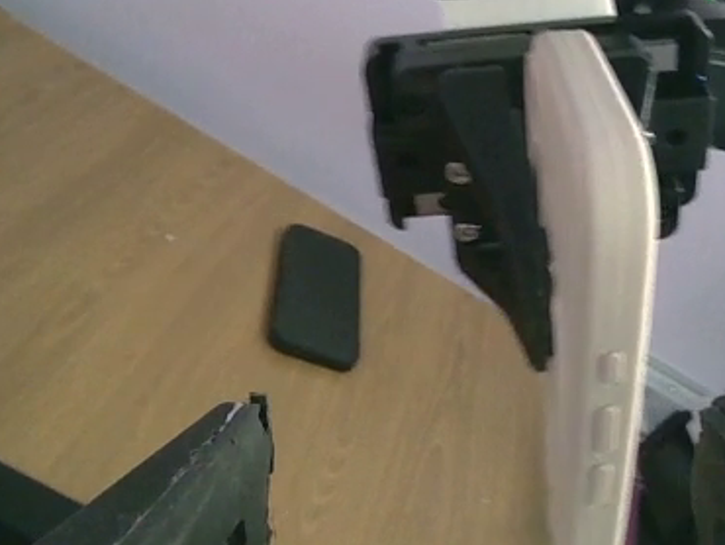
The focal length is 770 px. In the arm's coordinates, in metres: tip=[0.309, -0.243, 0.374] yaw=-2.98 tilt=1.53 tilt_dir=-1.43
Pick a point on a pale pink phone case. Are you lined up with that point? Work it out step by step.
Pale pink phone case: at (604, 336)
Where the gripper would land if it went straight down: below the picture
Error right in the picture ≈ 0.021 m
Error up in the picture ≈ 0.029 m
Picture right, in the arm's axes = (cos(yaw), sin(yaw)) = (cos(-2.98), sin(-2.98)) = (-0.987, -0.161)
Picture up, in the arm's axes = (-sin(yaw), cos(yaw)) = (0.161, -0.987)
Move = error right × picture right + error up × picture up = 0.021 × (-0.987, -0.161) + 0.029 × (0.161, -0.987) = (-0.016, -0.032) m
Target = tip + move = (0.309, -0.243) + (-0.016, -0.032) = (0.293, -0.275) m
Length of the move = √((-0.016)² + (-0.032)²) = 0.036 m
Lined up (within 0.02 m)? 0.036 ≥ 0.02, so no
